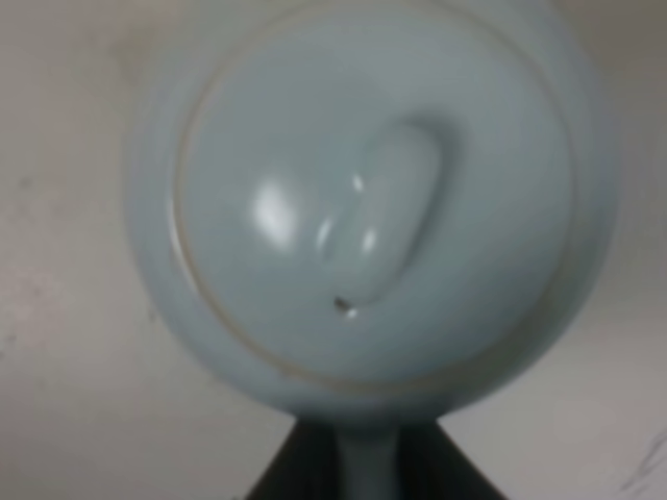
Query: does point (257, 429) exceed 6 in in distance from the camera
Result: Yes.
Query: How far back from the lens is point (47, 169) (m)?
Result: Around 0.195 m.
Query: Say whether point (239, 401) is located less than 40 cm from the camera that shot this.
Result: Yes.
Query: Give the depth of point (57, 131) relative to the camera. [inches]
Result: Around 7.6 in.
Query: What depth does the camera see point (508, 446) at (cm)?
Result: Around 21.0 cm.
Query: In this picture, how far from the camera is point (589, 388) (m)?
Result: Around 0.207 m.
